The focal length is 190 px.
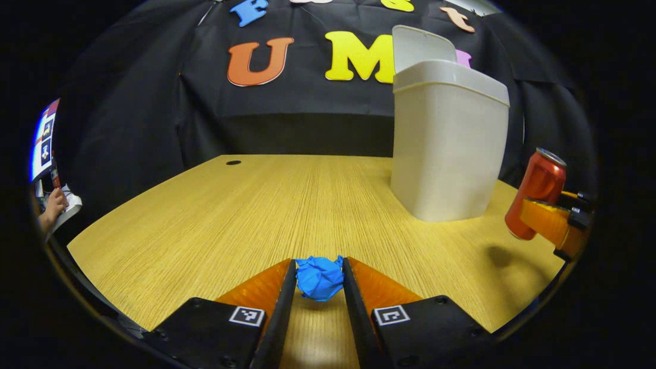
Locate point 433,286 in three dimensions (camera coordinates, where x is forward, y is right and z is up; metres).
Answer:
(0.149, 0.111, -0.120)

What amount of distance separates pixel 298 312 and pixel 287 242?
11.1 centimetres

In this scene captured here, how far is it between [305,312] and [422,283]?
0.403 feet

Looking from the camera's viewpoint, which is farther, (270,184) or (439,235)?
(270,184)

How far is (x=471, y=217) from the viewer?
0.274 m

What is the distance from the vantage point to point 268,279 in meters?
0.106

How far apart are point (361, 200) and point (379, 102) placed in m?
0.484

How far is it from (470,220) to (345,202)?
0.240 metres

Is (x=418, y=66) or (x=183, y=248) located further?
(x=418, y=66)

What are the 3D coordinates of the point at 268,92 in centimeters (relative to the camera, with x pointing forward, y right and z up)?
(61.1, -22.0, 39.2)

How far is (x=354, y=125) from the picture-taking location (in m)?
0.643

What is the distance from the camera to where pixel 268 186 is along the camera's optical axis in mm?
392

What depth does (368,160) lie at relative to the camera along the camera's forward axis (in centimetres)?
62.6

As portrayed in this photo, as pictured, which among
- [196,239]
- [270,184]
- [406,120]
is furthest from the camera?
[270,184]

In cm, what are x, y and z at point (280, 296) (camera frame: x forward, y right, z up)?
(8.7, -2.6, -7.2)

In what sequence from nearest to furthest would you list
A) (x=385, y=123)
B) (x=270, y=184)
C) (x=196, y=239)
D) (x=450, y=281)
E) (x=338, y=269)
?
(x=338, y=269)
(x=450, y=281)
(x=196, y=239)
(x=270, y=184)
(x=385, y=123)

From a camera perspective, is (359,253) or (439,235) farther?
(439,235)

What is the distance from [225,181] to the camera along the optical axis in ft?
1.338

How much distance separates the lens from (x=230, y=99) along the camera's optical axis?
0.611 m

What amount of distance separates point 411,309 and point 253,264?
0.173 m

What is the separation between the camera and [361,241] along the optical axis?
9.00 inches

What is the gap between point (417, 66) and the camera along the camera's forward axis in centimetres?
20.6

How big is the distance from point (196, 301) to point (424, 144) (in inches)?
12.02
